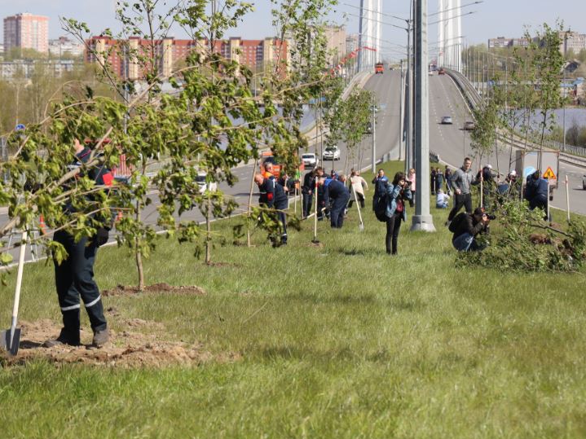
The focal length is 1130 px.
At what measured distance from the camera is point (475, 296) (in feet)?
43.6

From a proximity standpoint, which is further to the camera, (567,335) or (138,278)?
(138,278)

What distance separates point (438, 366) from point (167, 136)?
9.01 feet

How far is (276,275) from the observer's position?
15.8 meters

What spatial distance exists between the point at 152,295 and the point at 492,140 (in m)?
39.2

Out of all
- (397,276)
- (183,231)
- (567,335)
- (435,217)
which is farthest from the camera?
(435,217)

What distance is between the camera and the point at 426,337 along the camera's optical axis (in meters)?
10.0

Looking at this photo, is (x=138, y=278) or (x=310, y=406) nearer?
(x=310, y=406)

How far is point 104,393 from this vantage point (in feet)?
24.5

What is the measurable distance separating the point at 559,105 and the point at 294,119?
2500cm

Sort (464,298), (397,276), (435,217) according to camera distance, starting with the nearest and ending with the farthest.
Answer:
(464,298)
(397,276)
(435,217)

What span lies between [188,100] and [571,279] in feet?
28.7

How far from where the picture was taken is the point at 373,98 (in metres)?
72.3

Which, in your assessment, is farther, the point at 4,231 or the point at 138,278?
the point at 138,278

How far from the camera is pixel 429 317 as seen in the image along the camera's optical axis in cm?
1141

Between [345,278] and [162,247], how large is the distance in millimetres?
7296

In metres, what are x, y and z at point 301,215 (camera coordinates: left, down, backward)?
(-0.25, -0.13, -35.24)

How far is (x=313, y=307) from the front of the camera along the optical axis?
12.1 meters

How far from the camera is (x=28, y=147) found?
7206 mm

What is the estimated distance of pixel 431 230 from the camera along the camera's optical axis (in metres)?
26.1

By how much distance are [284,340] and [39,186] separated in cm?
330

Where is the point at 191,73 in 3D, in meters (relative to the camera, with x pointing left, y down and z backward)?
(0.70, -1.00, -7.69)

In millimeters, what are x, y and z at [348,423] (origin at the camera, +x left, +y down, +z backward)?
(-311, 1162, -6541)
